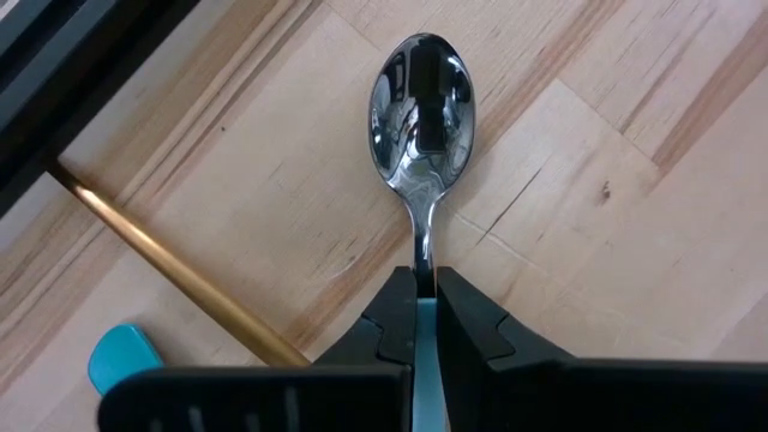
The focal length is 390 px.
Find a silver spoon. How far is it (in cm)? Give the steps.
Location: (423, 97)
Edge pixels: (422, 34), (422, 297)
Apparent size = 297 - 34 = 263 px
Real size ≈ 6.7 cm
Distance = focal length × real size / apparent size = 390 × 6.7 / 263 = 9.9 cm
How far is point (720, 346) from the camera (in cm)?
10.9
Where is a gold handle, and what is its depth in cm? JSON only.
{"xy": [241, 323], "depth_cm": 11.0}
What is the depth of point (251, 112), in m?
0.11
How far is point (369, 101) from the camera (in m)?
0.11
